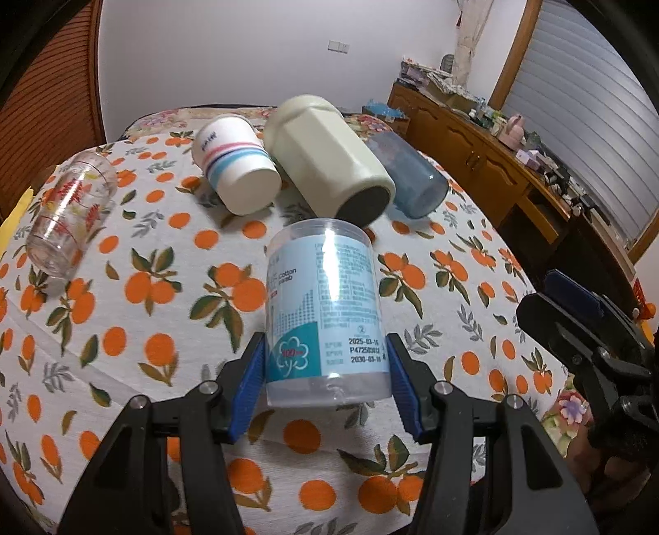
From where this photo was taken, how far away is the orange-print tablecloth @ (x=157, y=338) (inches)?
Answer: about 5.1 inches
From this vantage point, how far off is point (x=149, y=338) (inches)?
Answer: about 5.0 inches
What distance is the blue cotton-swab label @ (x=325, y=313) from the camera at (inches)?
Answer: about 3.6 inches
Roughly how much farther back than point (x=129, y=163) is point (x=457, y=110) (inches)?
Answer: about 43.2 inches
